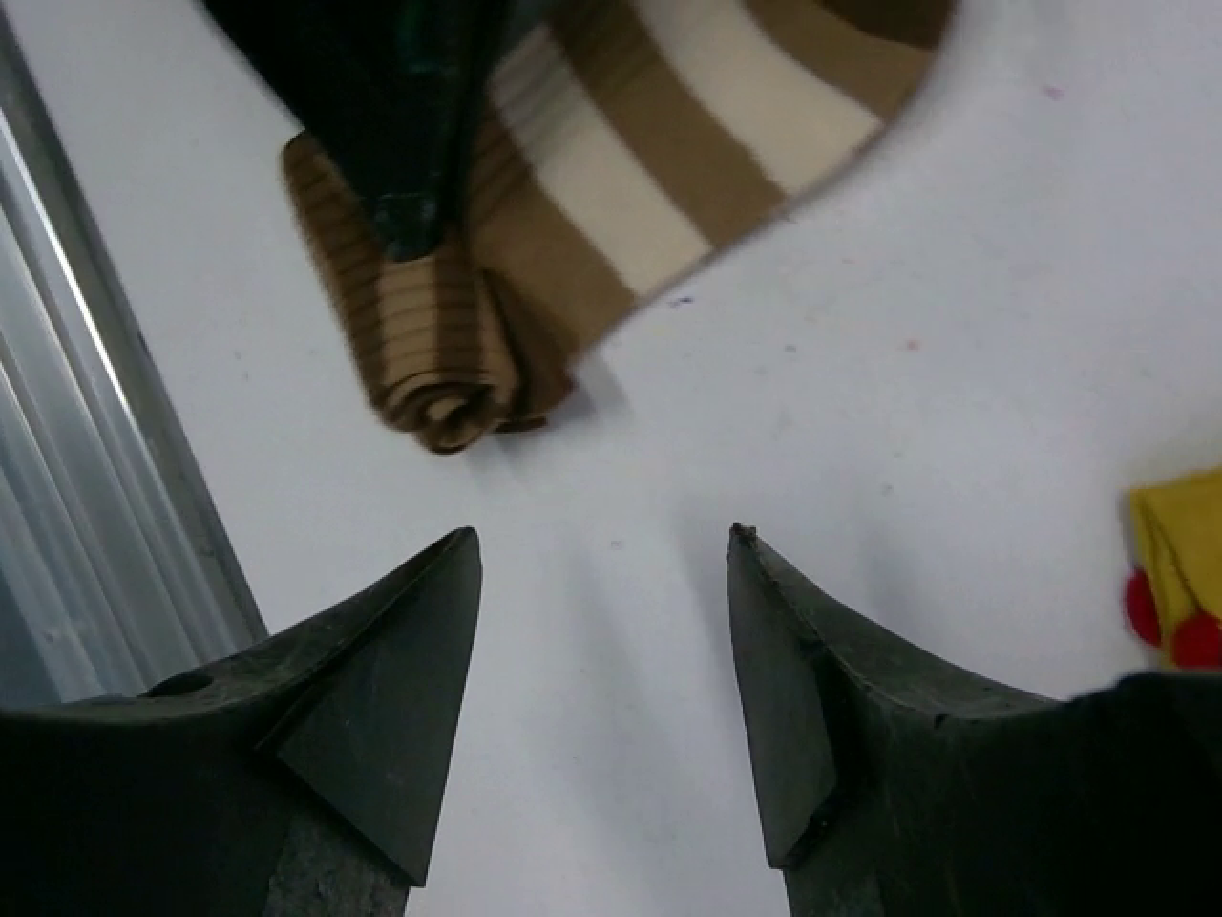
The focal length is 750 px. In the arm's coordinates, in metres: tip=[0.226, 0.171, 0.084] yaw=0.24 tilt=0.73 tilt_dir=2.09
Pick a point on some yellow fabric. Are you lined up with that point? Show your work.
Yellow fabric: pixel (1177, 516)
Spot straight below the gripper: (675, 472)
Error right in the picture ≈ 0.126 m
Error up in the picture ≈ -0.003 m
Picture right, in the arm's axes = (cos(yaw), sin(yaw)) = (cos(0.24), sin(0.24)) = (0.971, 0.238)
Picture up, in the arm's axes = (-sin(yaw), cos(yaw)) = (-0.238, 0.971)
Move = error right × picture right + error up × picture up = 0.126 × (0.971, 0.238) + (-0.003) × (-0.238, 0.971) = (0.123, 0.027) m
New position = tip + move = (0.226, 0.171) + (0.123, 0.027) = (0.349, 0.198) m
Distance to move = √(0.123² + 0.027²) = 0.126 m
Lined up (within 0.02 m)? 0.126 ≥ 0.02, so no
